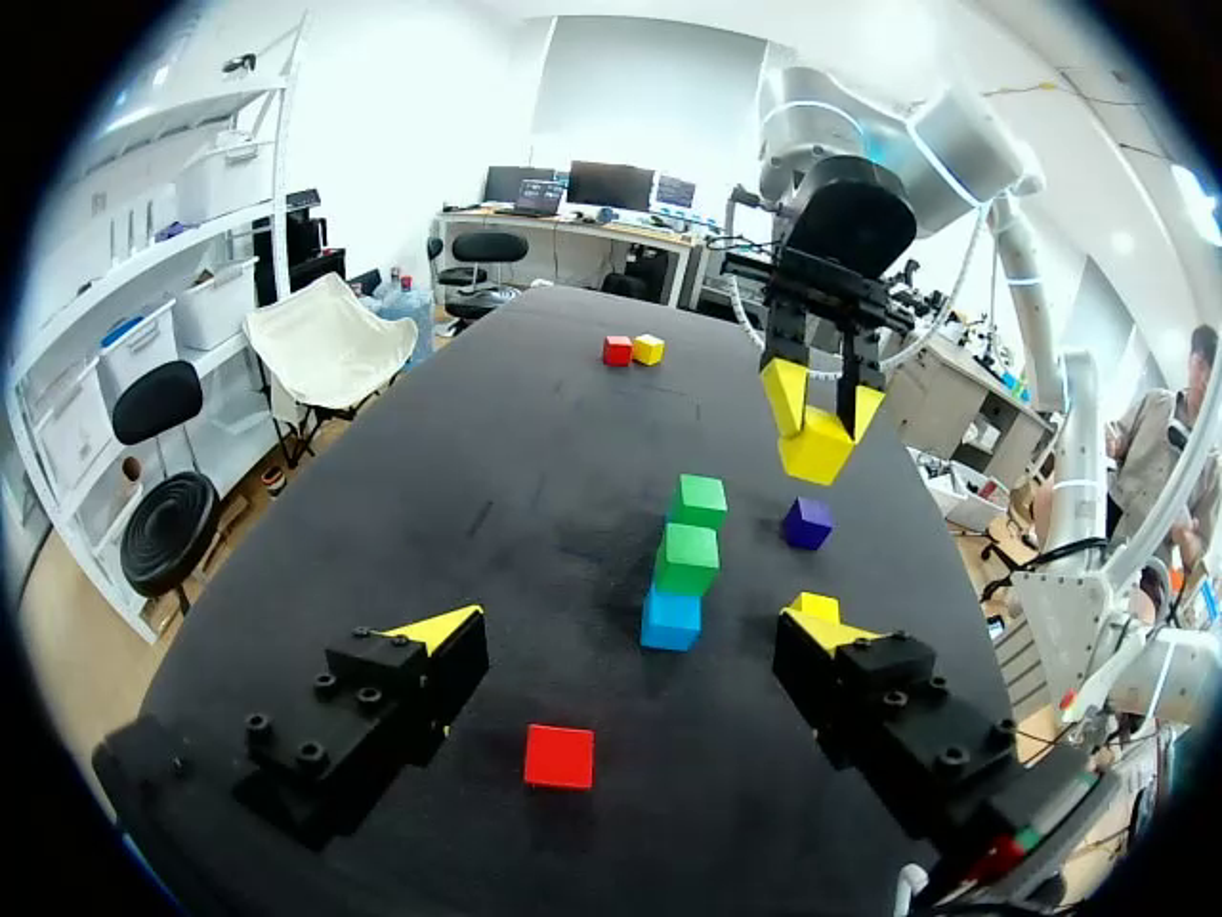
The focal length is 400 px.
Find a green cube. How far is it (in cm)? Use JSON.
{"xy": [684, 572], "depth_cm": 21.8}
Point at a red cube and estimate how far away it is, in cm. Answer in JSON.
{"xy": [558, 753], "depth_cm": 14.9}
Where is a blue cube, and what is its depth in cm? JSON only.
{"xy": [673, 616], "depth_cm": 22.0}
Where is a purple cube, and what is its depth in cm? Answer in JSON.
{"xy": [808, 520], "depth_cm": 30.5}
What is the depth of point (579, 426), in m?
0.400
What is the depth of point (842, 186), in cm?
14.8
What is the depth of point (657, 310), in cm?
74.7
